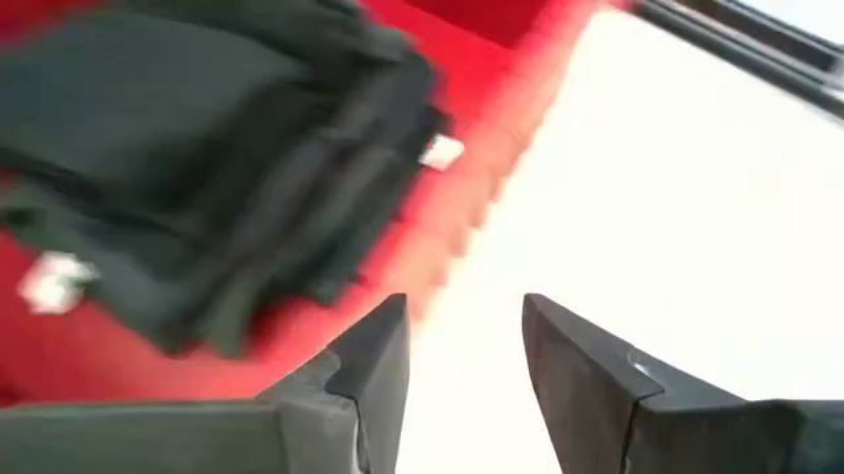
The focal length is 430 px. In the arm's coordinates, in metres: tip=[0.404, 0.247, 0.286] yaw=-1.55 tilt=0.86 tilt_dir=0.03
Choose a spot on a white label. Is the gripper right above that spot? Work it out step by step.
White label: at (62, 298)
Spot straight below the gripper: (444, 426)
Offset right in the picture: about -0.309 m
Offset up in the picture: about 0.089 m
Picture right, in the arm's axes = (cos(yaw), sin(yaw)) = (cos(-1.55), sin(-1.55)) = (0.021, -1.000)
Picture up, in the arm's axes = (-sin(yaw), cos(yaw)) = (1.000, 0.021)
Move = offset right * picture right + offset up * picture up = -0.309 * (0.021, -1.000) + 0.089 * (1.000, 0.021) = (0.083, 0.311) m
New position = tip + move = (0.404, 0.247) + (0.083, 0.311) = (0.487, 0.558) m
Length of the move = sqrt(0.083^2 + 0.311^2) = 0.322 m
Lined up (within 0.02 m)? 0.322 >= 0.02, so no
